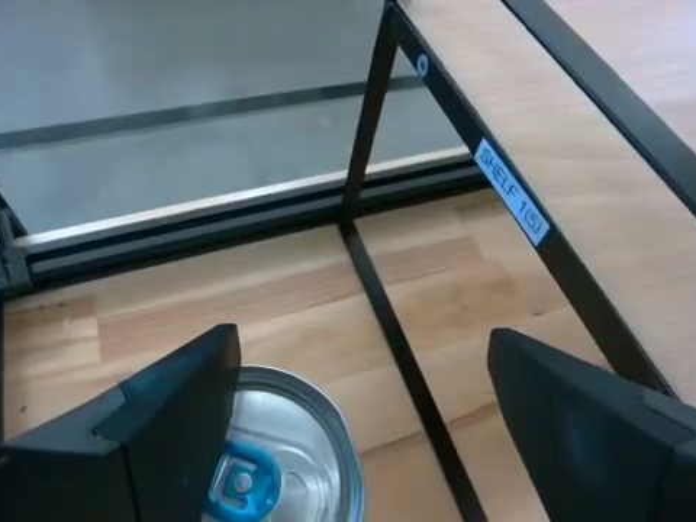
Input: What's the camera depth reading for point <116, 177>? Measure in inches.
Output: 45.5
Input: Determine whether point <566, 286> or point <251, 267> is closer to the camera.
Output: point <566, 286>
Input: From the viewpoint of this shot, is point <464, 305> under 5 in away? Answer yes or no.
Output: no
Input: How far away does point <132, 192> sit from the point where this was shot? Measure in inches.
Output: 44.7
